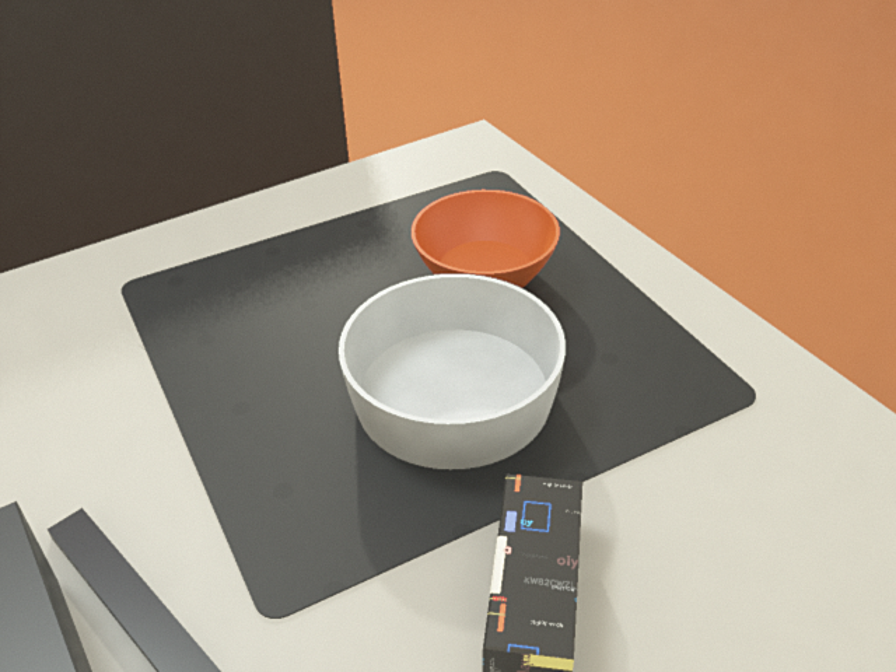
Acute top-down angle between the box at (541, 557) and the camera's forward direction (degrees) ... 10 degrees
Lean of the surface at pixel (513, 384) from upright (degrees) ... 90 degrees
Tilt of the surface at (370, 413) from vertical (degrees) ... 7 degrees
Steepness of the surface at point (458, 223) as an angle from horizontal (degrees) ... 61 degrees
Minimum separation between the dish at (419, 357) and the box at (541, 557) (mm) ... 24 mm
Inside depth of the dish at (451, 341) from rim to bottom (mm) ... 32 mm
